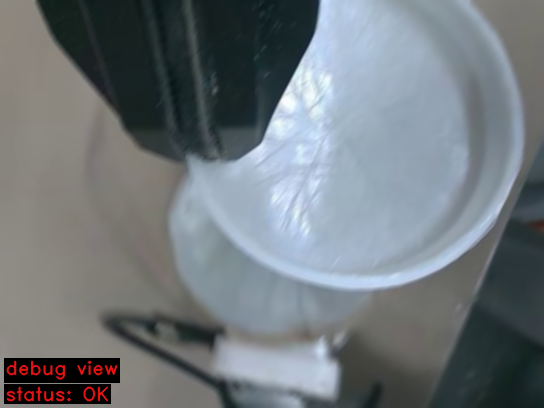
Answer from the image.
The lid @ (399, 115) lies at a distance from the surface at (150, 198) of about 21.6 cm.
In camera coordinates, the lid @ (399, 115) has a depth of 11.3 cm.
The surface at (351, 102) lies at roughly 11.3 cm from the camera.
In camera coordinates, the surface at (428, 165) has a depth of 11.1 cm.
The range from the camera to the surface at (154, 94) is 6.7 cm.
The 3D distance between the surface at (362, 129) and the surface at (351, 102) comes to 0.7 cm.
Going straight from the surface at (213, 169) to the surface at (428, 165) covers 4.7 cm.
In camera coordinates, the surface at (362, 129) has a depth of 11.3 cm.
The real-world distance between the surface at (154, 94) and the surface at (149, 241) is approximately 25.3 cm.
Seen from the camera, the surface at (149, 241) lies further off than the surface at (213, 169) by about 20.3 cm.
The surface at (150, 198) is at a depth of 30.2 cm.
